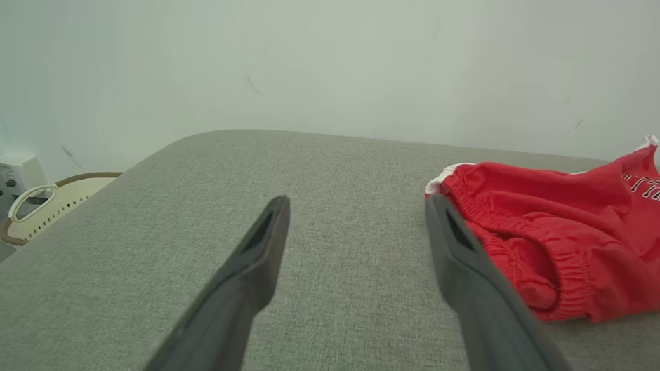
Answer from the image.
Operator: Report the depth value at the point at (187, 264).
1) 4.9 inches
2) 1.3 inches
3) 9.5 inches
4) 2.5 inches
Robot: 3
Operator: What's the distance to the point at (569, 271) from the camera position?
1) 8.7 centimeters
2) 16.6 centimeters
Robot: 2
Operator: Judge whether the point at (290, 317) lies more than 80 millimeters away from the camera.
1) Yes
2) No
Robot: 1
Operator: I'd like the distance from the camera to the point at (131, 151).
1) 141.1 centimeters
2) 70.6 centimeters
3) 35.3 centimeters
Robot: 2
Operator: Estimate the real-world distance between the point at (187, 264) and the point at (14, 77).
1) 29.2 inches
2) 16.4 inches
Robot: 1
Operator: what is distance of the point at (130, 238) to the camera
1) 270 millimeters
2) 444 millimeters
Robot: 1
